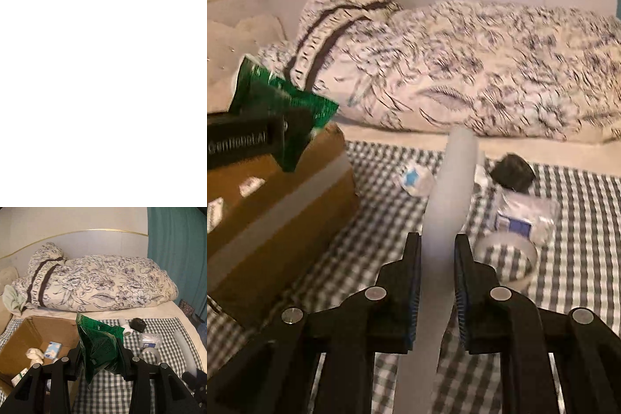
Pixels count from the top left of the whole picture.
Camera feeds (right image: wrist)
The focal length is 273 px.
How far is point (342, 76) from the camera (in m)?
0.590
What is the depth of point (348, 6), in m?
0.702
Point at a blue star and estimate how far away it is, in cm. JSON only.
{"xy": [413, 177], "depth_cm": 43.0}
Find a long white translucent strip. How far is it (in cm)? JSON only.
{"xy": [446, 210], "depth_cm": 13.1}
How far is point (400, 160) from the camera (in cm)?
53.1
